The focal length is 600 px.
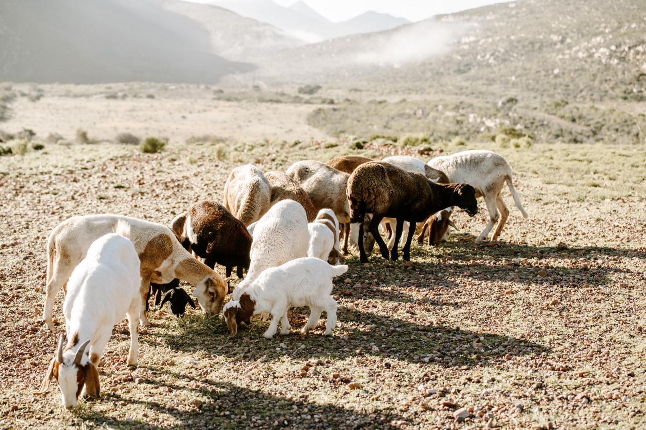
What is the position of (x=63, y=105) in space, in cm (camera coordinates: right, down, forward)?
(-2608, -1108, 6016)

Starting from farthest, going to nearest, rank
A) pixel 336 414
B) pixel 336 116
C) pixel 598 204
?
pixel 336 116 > pixel 598 204 > pixel 336 414

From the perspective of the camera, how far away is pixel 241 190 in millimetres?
10922

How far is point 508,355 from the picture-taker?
21.7ft

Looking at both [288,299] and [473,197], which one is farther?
[473,197]

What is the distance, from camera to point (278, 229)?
8641 millimetres

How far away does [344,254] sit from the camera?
11391 mm

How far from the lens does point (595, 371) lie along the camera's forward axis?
611 cm

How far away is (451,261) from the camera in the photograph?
416 inches

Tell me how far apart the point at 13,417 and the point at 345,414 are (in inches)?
124

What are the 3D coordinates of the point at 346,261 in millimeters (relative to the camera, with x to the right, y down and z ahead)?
(425, 839, 10711)

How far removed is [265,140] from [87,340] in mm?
22524

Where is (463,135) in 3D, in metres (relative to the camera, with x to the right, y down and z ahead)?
(8.11, -4.61, 34.56)

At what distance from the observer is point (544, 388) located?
19.2 feet

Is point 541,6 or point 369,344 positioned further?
point 541,6

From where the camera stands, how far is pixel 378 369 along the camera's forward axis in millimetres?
6484

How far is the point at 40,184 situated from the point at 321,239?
11.4 metres

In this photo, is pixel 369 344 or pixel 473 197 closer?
pixel 369 344

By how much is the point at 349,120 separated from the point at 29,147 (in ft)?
83.5

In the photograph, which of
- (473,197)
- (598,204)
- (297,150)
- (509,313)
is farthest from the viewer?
(297,150)

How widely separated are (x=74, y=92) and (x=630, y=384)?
3102 inches

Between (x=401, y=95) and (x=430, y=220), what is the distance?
5775 cm

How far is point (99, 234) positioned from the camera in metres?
7.88
